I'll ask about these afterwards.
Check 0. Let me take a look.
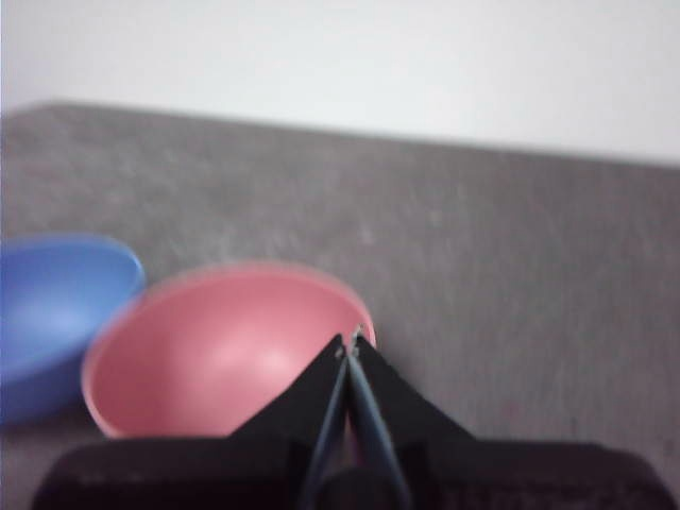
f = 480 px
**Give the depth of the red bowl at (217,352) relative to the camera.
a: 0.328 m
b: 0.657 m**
a

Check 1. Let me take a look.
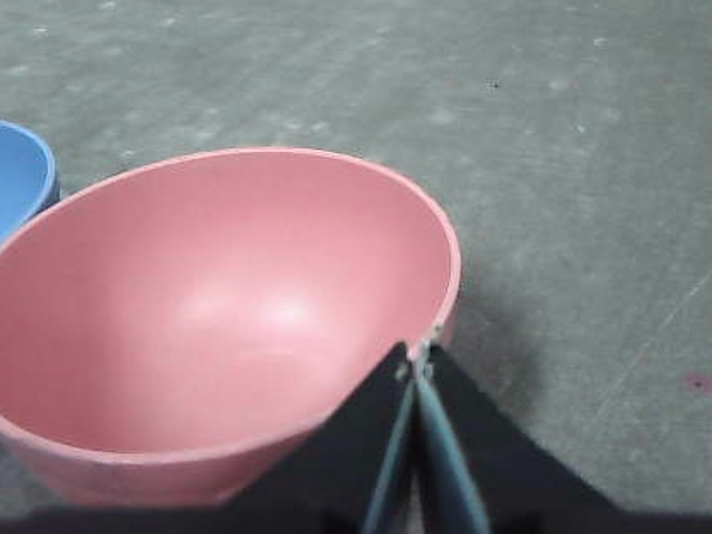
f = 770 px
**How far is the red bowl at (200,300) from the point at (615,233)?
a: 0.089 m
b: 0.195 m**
b

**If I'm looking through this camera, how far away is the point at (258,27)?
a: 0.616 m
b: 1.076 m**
a

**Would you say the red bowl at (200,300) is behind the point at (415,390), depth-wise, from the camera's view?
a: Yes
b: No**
a

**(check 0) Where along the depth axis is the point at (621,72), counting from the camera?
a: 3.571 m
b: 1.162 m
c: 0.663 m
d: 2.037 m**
c

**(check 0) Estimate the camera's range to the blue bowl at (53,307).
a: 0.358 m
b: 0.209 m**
a

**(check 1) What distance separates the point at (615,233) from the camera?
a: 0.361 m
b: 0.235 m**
a

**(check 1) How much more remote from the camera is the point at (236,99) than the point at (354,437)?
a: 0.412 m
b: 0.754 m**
a

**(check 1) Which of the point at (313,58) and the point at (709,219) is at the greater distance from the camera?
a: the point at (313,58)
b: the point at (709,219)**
a

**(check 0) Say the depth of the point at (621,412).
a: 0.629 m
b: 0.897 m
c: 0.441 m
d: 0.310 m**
d

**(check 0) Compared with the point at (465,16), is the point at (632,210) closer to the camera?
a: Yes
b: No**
a

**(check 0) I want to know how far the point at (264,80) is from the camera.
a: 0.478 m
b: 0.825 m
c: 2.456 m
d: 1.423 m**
b

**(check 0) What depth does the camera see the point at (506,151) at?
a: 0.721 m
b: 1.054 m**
a

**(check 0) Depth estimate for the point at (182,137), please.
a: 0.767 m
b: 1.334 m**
a

